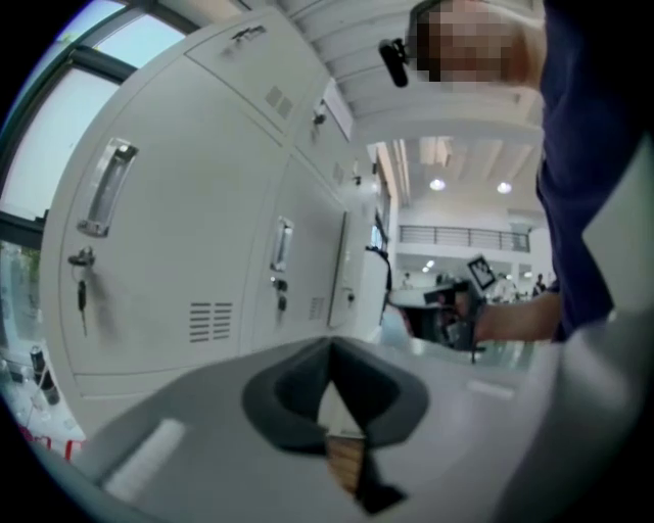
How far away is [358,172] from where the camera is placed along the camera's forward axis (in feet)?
2.09

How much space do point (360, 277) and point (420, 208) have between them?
251.50 inches

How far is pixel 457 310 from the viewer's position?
0.620 ft

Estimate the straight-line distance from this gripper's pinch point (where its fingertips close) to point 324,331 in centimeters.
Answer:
42.3

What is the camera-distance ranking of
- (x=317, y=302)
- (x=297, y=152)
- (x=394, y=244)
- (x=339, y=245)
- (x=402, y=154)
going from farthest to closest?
(x=394, y=244)
(x=402, y=154)
(x=339, y=245)
(x=317, y=302)
(x=297, y=152)

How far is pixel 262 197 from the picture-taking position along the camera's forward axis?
254 mm

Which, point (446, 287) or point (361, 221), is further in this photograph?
point (361, 221)

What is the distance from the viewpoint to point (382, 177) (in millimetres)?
4547

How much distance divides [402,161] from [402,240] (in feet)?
9.83

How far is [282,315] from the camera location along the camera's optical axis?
12.74 inches

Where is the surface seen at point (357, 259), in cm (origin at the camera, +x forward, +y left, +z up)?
(68.9, -13.2, 0.6)

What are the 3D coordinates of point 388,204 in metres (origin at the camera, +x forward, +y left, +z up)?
(5.381, -2.287, 2.128)

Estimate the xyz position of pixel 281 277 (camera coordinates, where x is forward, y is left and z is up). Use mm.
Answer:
(315, 97, -34)

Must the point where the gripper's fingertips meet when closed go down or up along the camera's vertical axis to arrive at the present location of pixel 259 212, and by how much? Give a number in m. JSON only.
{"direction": "up", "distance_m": 0.139}

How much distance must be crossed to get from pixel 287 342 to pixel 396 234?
6355 millimetres

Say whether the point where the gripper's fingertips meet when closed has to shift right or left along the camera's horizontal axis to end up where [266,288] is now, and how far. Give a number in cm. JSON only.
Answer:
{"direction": "left", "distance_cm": 12.6}

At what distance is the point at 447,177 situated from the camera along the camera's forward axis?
167.46 inches

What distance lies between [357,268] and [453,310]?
1.664 ft

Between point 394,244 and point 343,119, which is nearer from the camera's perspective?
point 343,119

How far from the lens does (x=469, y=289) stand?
179 millimetres

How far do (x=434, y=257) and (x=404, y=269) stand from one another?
1.32 metres

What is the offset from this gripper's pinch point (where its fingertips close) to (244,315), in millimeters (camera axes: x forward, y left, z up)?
(132, 153, -41)

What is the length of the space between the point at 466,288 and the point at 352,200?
51.8cm

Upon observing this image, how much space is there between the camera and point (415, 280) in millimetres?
5816

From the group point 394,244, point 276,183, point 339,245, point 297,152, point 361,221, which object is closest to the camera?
point 276,183

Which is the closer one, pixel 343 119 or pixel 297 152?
pixel 297 152

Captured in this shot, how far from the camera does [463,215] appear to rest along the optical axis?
470.8 centimetres
